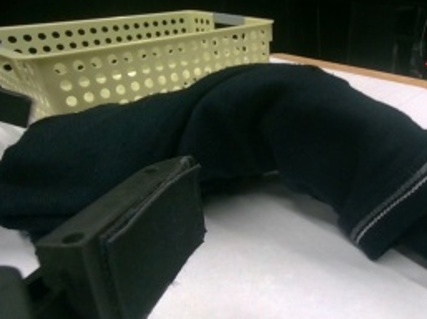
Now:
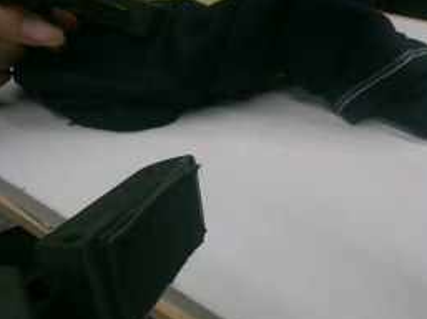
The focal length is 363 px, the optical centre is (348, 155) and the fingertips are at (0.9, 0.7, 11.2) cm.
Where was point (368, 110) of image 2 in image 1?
[390, 241]
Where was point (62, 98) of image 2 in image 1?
[19, 221]
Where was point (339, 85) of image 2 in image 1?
[350, 213]
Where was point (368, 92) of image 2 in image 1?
[386, 219]
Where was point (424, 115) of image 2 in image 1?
out of view
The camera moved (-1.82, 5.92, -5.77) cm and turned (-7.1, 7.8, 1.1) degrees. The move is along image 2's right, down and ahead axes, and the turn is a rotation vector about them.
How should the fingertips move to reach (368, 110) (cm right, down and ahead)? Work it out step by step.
Same point in image 1: (390, 241)
Lens distortion: small
Without the rotation = (390, 241) rotated by (7.1, -7.8, -1.1) degrees = (341, 194)
Disparity in y = 194 - 110 = 84 px
Pixels from centre = 194 - 155 = 39 px
Depth = (focal length · move down - pixels from centre · move ahead) / disparity = (363 · 5.92 - 39 · (-5.77)) / 84 = (2148.96 - (-225.03)) / 84 = 2373.99 / 84 = 28.3 cm
Right of the camera = (x - centre x) · depth / focal length = (368 - 348) · 28.3 / 363 = 1.6 cm
Down from the camera = (y - centre y) · depth / focal length = (110 - 155) · 28.3 / 363 = -3.5 cm
Offset = (right, down, depth) - fingertips = (1.6, -3.5, 28.3) - (0.9, 0.7, 11.2) = (0.7, -4.2, 17.1) cm
If I closed now, would that point be between the fingertips? no
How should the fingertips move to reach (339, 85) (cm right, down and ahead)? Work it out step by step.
Same point in image 1: (350, 213)
Lens distortion: small
Without the rotation = (350, 213) rotated by (7.1, -7.8, -1.1) degrees = (301, 168)
Disparity in y = 168 - 85 = 83 px
Pixels from centre = 168 - 155 = 13 px
Depth = (focal length · move down - pixels from centre · move ahead) / disparity = (363 · 5.92 - 13 · (-5.77)) / 83 = (2148.96 - (-75.01)) / 83 = 2223.97 / 83 = 26.8 cm
Right of the camera = (x - centre x) · depth / focal length = (339 - 348) · 26.8 / 363 = -0.7 cm
Down from the camera = (y - centre y) · depth / focal length = (85 - 155) · 26.8 / 363 = -5.2 cm
Offset = (right, down, depth) - fingertips = (-0.7, -5.2, 26.8) - (0.9, 0.7, 11.2) = (-1.6, -5.9, 15.6) cm
If I closed now, would that point be between the fingertips? no
